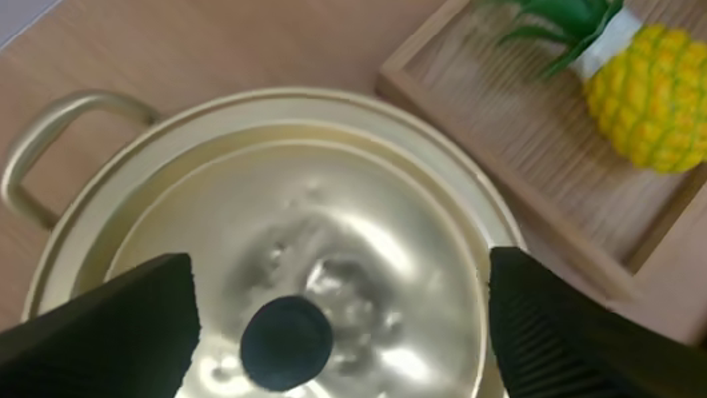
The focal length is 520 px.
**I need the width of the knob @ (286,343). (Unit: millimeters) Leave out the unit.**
28

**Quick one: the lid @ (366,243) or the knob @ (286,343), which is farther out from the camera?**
lid

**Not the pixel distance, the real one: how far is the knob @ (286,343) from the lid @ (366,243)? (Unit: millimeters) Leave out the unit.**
47

